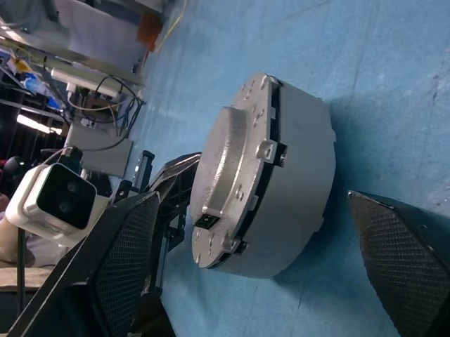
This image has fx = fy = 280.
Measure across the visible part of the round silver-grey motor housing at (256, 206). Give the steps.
True size: about 8.0 cm
Endpoints: (239, 274), (288, 84)
Apparent size = sqrt((288 - 239)^2 + (274 - 84)^2) = 196 px
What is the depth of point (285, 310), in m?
0.128
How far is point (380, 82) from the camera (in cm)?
11.5
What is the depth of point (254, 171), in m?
0.095
